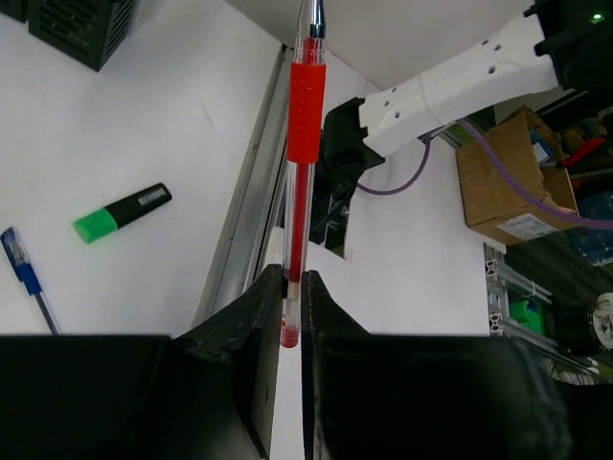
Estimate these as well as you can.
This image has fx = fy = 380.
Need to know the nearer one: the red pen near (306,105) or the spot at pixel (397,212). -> The red pen near (306,105)
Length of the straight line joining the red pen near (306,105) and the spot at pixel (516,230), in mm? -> 815 mm
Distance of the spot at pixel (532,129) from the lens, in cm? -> 80.1 cm
